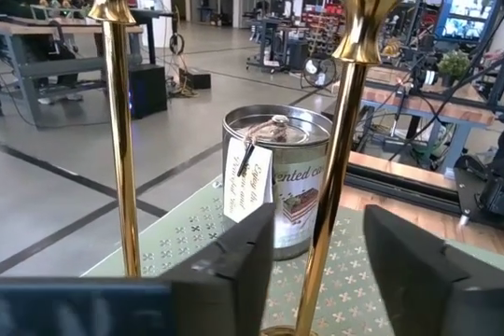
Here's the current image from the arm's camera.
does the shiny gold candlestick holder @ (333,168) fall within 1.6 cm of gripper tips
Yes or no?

No.

